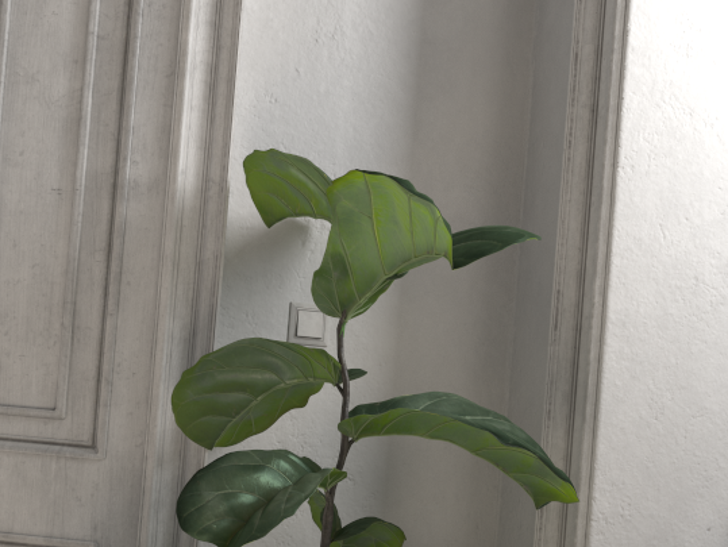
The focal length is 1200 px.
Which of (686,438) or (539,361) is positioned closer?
(686,438)

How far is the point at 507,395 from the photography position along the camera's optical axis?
2.43 m

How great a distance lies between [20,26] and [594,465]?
1.37m

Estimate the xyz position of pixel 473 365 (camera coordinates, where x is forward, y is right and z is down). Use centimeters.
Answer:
(242, 22, 19)

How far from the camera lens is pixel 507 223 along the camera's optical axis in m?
2.46

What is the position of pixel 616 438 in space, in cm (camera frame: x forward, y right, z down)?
(209, 44, 29)

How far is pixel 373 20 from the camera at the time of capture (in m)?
2.40

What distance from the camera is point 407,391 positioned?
93.2 inches

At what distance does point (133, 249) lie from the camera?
2.25 meters

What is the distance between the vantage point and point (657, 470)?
83.3 inches

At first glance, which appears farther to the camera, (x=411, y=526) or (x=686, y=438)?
(x=411, y=526)

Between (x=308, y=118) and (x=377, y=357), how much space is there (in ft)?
1.58

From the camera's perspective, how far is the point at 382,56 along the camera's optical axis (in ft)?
7.89

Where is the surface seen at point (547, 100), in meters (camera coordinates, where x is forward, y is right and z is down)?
(2.42, 0.36, -0.34)

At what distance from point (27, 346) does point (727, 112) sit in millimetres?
1358

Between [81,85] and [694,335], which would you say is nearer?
[694,335]

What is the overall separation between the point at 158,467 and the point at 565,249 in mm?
845

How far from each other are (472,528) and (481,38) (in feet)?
3.23

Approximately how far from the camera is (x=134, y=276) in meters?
2.25

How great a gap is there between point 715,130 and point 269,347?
0.88 m

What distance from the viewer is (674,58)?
2180 millimetres
